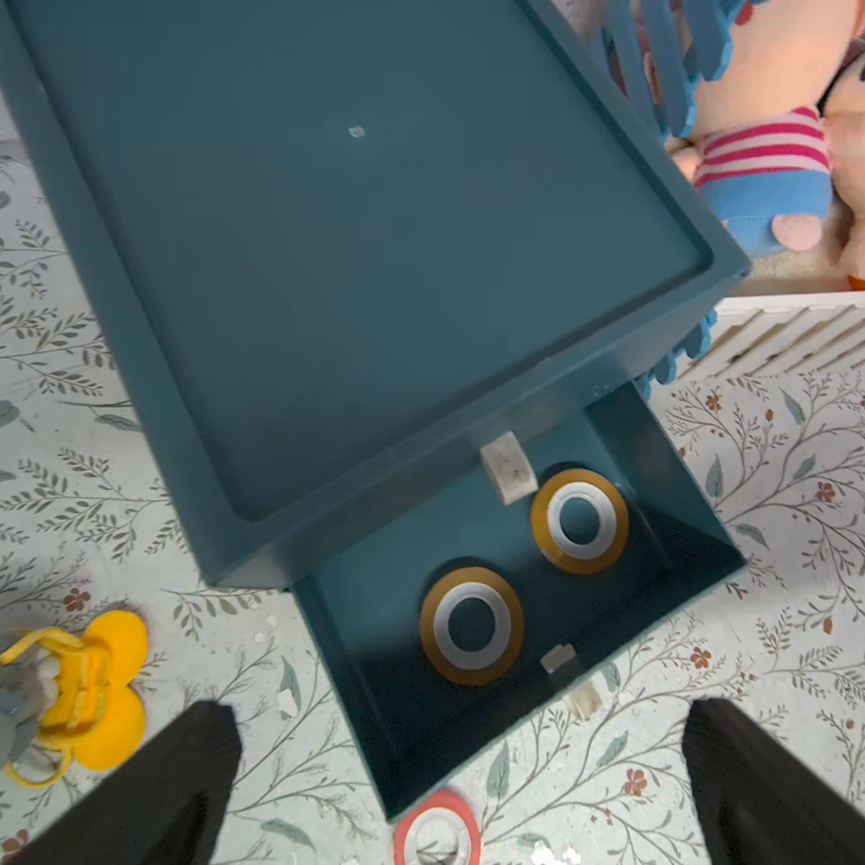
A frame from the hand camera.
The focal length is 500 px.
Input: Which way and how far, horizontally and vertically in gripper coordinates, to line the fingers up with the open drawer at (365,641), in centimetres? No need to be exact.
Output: Left 6 centimetres, then down 12 centimetres.
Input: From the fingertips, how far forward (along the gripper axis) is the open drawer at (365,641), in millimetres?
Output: 127 millimetres.
